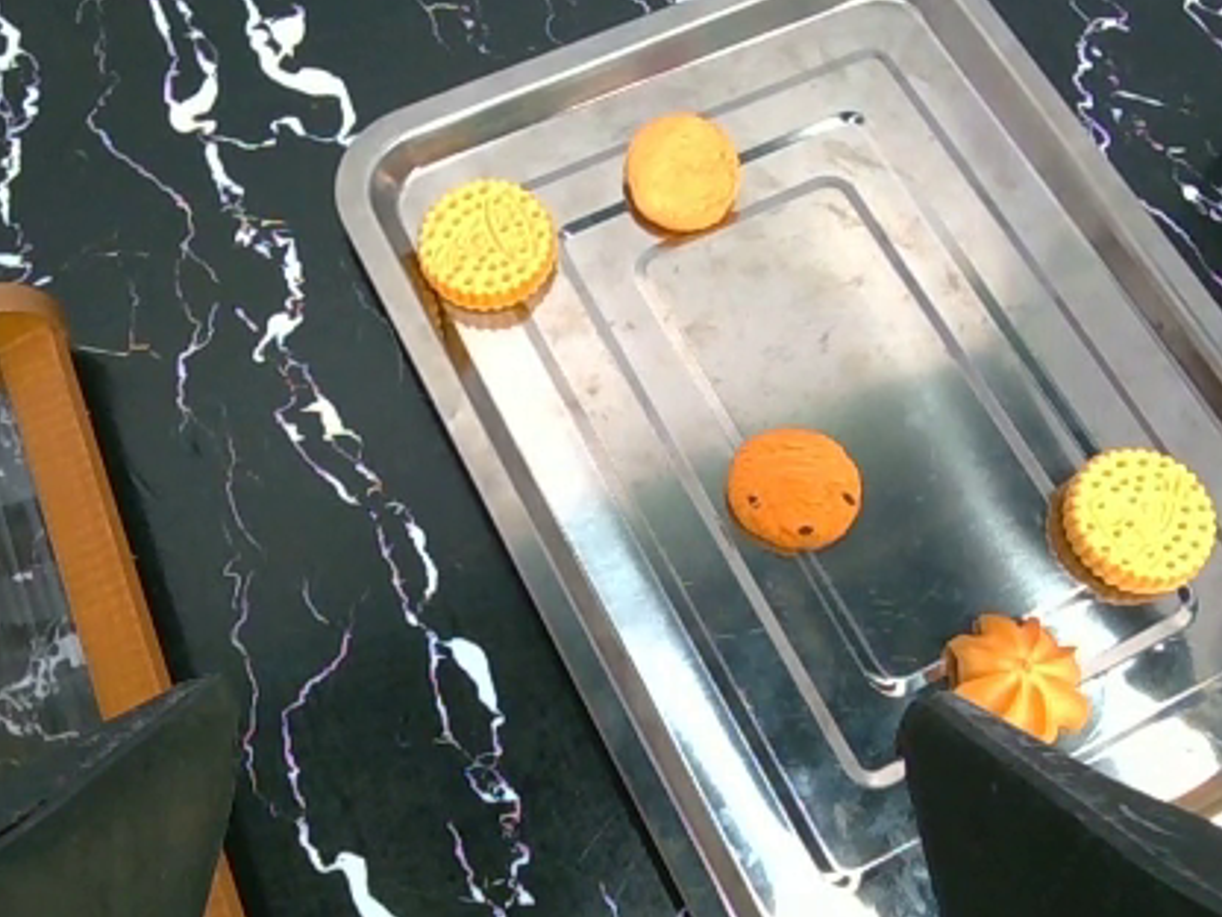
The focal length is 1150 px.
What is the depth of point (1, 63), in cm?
42.9
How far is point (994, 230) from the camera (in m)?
0.415
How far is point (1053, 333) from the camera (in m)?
0.402
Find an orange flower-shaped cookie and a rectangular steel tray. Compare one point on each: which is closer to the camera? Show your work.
Orange flower-shaped cookie: at (1009, 668), depth ~ 35.1 cm
Rectangular steel tray: at (935, 283), depth ~ 40.7 cm
Compare the depths: 35.1 < 40.7
Closer: orange flower-shaped cookie
